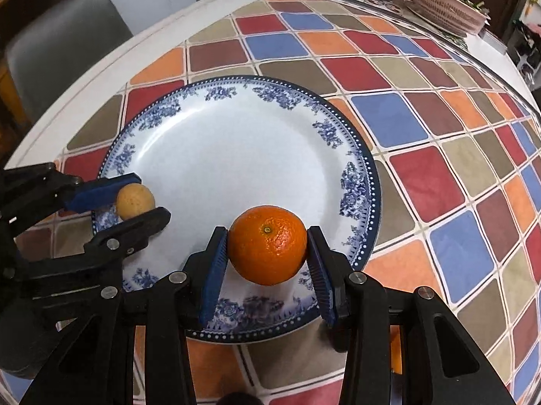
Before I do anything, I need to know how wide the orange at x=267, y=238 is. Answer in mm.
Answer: 38
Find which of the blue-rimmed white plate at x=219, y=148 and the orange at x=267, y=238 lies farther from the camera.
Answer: blue-rimmed white plate
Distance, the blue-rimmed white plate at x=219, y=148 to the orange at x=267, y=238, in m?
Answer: 0.102
